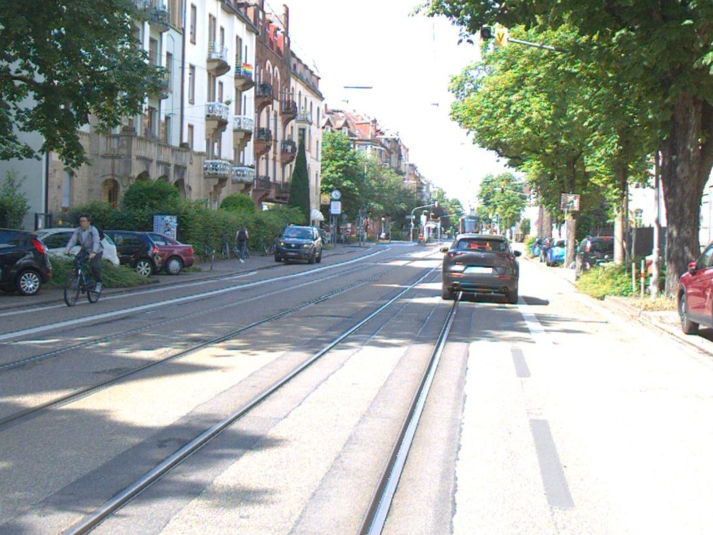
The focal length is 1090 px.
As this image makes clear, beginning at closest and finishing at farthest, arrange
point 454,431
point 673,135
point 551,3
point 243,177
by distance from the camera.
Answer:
point 454,431 < point 673,135 < point 551,3 < point 243,177

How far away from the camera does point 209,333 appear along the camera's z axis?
1591cm

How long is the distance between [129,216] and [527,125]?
23281mm

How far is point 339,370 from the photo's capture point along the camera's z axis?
39.4ft

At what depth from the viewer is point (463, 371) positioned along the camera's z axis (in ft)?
40.3

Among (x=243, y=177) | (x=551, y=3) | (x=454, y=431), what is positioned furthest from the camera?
(x=243, y=177)

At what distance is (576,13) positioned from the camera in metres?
25.3

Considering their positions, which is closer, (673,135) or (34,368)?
(34,368)

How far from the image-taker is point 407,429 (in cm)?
861

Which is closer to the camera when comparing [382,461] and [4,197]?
[382,461]

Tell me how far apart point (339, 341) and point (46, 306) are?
8.71 metres

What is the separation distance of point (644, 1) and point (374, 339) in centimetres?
1154

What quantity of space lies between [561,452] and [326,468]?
72.5 inches

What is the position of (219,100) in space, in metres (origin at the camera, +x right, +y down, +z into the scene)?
(-9.40, -10.93, 74.11)

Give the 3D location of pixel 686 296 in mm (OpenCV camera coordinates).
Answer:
(5747, 468, 19600)

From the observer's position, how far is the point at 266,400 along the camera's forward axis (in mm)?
9710

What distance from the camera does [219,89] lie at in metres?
74.1

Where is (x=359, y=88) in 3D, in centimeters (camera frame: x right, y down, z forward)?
(17, -970, 6176)

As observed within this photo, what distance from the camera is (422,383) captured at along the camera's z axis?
445 inches

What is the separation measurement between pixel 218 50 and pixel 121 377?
65.1 metres

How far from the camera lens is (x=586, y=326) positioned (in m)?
19.7

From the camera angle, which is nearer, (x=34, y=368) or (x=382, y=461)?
(x=382, y=461)

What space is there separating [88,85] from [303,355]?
1772 centimetres
